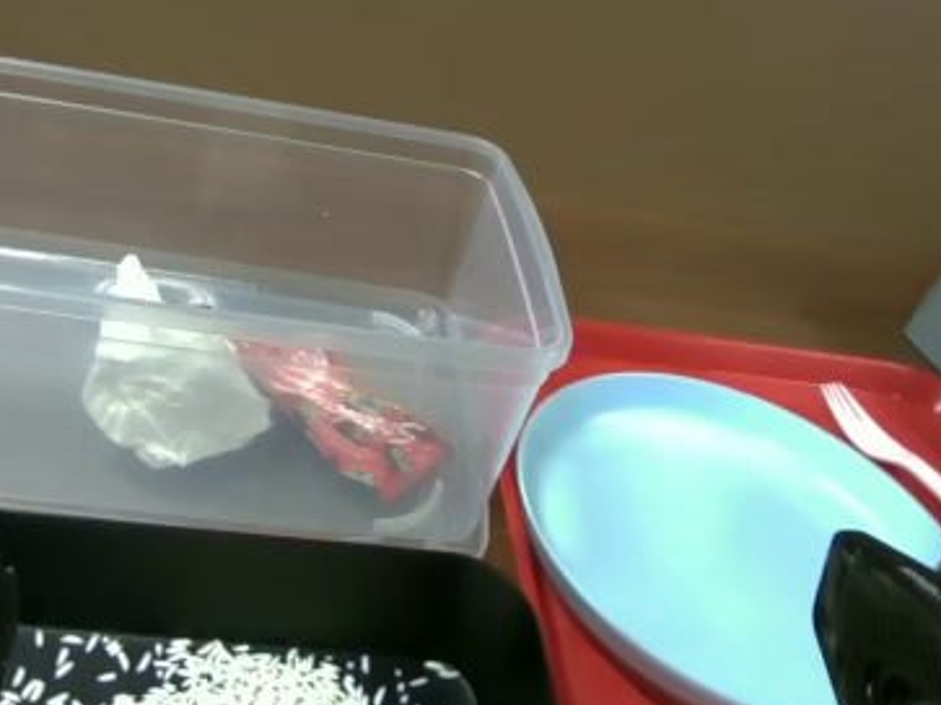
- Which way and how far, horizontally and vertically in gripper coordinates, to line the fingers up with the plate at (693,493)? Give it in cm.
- The alignment correction needed for the plate at (693,493) in the gripper's own frame is 12.2 cm right and 17.7 cm down.
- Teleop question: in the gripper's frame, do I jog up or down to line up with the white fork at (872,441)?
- In the gripper's frame, the vertical direction toward the white fork at (872,441) is down.
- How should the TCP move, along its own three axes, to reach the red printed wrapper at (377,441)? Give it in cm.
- It's 1.3 cm left, 10.0 cm down and 15.6 cm forward.
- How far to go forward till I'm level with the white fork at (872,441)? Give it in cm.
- 27.7 cm ahead.
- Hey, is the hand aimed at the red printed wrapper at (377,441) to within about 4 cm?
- no
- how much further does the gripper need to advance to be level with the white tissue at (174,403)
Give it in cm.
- Around 15.2 cm to go.
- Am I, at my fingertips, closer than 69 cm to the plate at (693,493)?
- yes
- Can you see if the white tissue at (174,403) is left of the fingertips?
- yes
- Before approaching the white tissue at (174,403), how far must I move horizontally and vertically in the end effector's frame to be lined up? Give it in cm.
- To line the gripper up with the white tissue at (174,403) in its own frame, it should move 7.7 cm left and 8.2 cm down.
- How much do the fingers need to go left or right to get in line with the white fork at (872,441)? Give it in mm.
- Probably 233 mm right.
